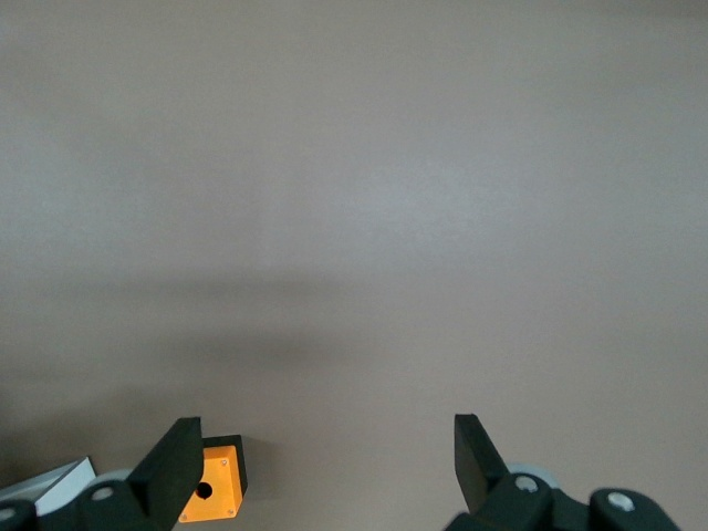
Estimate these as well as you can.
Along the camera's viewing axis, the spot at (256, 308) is 57.1 cm out.
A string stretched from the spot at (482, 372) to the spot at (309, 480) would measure 28.5 cm.
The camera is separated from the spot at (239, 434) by 58.9 cm.
